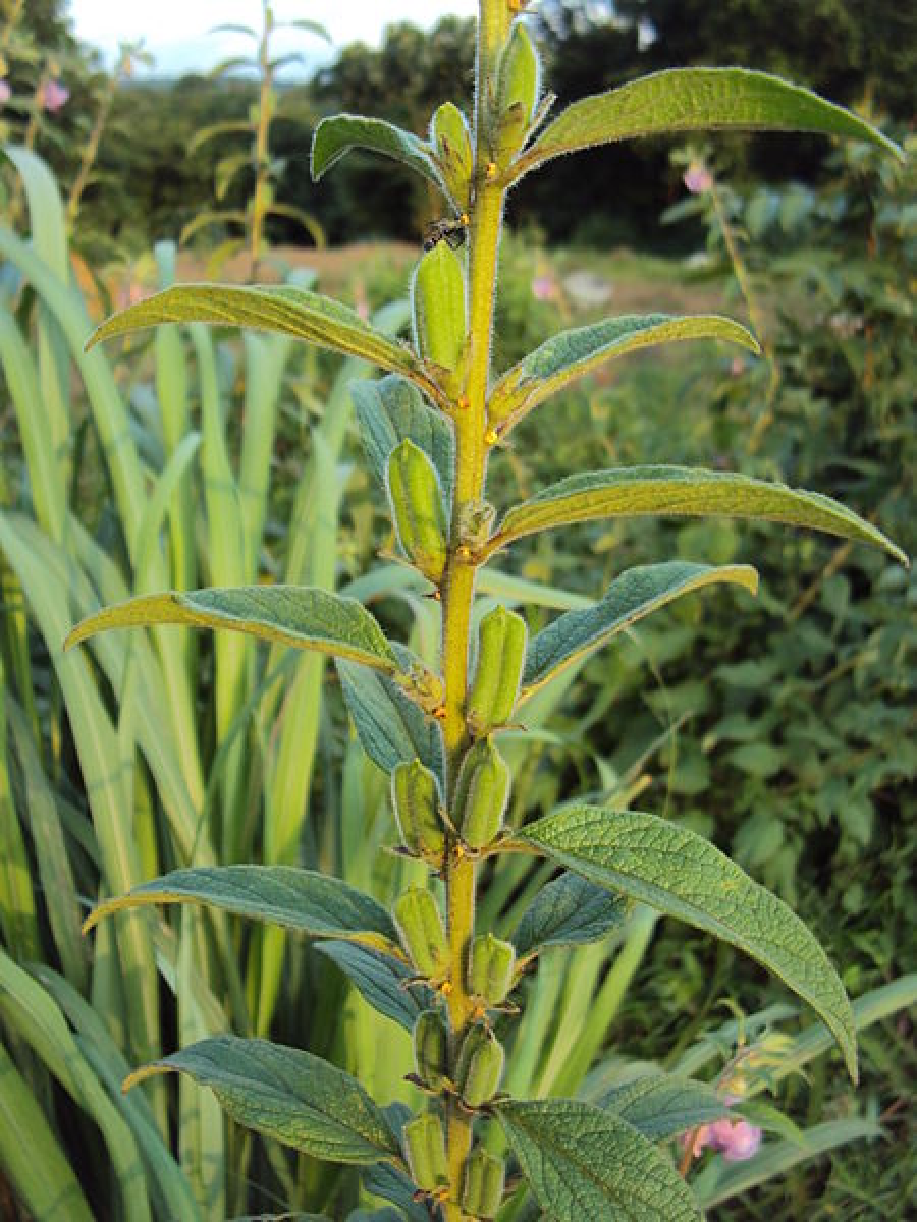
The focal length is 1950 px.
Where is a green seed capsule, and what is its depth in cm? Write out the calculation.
Location: (516, 92)
Opposite edges: (508, 163), (522, 23)
Size in the image = √((522 - 508)² + (163 - 23)²) = 141 px
Real size ≈ 2.4 cm
Distance = focal length × real size / size in the image = 1950 × 2.4 / 141 = 33.2 cm
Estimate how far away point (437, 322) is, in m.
0.335
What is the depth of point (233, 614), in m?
0.336
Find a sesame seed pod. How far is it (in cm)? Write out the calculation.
Location: (418, 508)
Opposite edges: (404, 440), (435, 583)
Size in the image = √((435 - 404)² + (583 - 440)²) = 146 px
Real size ≈ 2.6 cm
Distance = focal length × real size / size in the image = 1950 × 2.6 / 146 = 34.7 cm
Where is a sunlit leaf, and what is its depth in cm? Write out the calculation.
Location: (699, 897)
Opposite edges: (561, 811), (850, 1011)
Size in the image = √((850 - 561)² + (1011 - 811)²) = 351 px
Real size ≈ 6.0 cm
Distance = focal length × real size / size in the image = 1950 × 6.0 / 351 = 33.3 cm
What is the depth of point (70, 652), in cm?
62.1
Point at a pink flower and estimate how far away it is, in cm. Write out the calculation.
Location: (726, 1139)
Opposite edges: (685, 1137), (759, 1141)
Size in the image = √((759 - 685)² + (1141 - 1137)²) = 74 px
Real size ≈ 2.1 cm
Distance = focal length × real size / size in the image = 1950 × 2.1 / 74 = 55.3 cm
